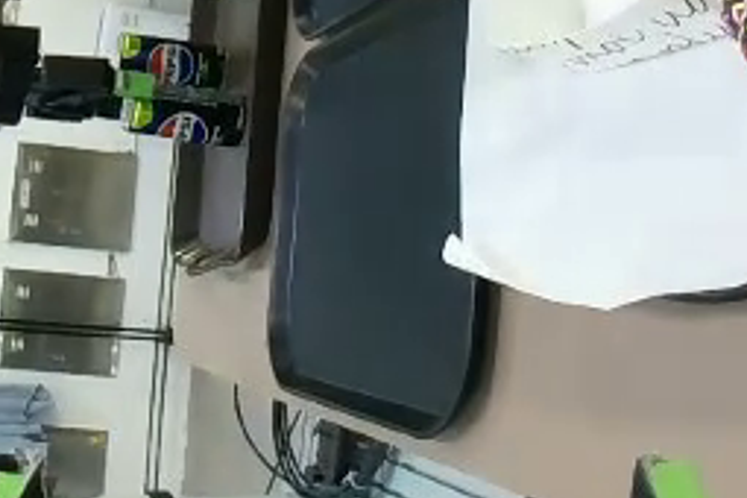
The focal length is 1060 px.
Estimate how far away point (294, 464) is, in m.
1.08
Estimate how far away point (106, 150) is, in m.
4.19
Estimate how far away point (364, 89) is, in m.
0.74
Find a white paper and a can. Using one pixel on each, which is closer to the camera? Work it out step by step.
White paper: pixel (672, 174), depth ≈ 39.2 cm
Can: pixel (171, 62), depth ≈ 105.6 cm
Compare the depths: 39.2 < 105.6
Closer: white paper
